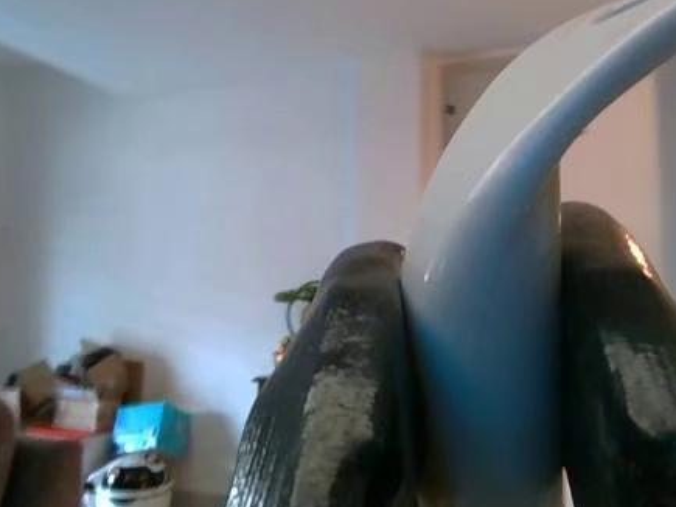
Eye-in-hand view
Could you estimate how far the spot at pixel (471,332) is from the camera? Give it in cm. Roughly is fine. 7cm.
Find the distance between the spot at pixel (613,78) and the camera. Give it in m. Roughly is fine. 0.06m.
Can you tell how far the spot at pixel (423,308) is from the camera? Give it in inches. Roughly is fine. 3in.
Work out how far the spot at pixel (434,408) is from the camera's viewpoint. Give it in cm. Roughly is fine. 8cm.
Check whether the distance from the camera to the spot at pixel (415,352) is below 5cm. No.
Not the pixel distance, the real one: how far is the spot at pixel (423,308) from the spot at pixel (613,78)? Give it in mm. 32mm.
